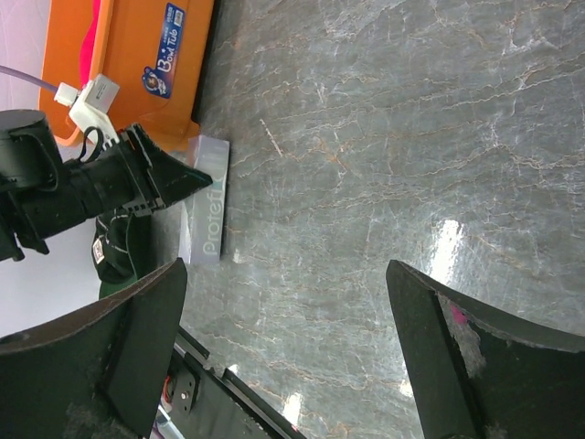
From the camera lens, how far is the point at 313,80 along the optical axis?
15.91 inches

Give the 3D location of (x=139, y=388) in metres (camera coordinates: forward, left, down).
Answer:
(0.103, 0.044, 0.049)

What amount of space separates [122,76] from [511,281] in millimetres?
471

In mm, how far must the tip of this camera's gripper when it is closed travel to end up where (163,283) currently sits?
50

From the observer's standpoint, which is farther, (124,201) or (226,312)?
(226,312)

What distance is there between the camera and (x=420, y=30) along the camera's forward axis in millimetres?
320

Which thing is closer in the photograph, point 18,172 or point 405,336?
point 405,336

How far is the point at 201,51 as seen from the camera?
518 millimetres

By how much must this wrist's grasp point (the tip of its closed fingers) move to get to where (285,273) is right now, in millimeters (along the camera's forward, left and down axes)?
(266, 4, 40)

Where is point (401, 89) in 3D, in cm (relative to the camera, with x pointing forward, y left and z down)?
(32.9, -10.3, -12.1)

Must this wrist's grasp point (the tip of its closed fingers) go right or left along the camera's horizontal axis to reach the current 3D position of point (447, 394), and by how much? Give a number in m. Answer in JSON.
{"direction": "right", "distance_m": 0.044}

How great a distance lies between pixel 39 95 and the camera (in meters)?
0.595

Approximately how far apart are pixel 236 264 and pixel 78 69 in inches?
18.14

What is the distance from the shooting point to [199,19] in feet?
1.643

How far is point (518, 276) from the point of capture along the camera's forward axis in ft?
0.844

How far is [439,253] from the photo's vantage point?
29.7 cm

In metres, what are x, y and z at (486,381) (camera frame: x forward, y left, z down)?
(0.075, -0.042, 0.034)

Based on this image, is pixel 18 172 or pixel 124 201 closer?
pixel 18 172

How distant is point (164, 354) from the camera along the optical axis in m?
0.122

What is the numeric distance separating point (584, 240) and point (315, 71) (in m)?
0.297

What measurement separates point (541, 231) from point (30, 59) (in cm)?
77.7

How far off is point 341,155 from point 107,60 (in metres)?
0.303

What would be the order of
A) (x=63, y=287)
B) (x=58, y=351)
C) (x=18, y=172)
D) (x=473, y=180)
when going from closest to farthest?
(x=58, y=351)
(x=473, y=180)
(x=18, y=172)
(x=63, y=287)

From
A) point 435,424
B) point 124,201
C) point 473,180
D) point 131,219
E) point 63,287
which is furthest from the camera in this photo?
point 63,287

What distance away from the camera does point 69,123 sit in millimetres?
614

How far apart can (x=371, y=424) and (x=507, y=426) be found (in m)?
0.300

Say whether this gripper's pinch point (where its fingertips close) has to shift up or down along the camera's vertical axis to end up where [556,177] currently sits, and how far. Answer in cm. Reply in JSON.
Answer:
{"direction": "up", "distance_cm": 5.0}
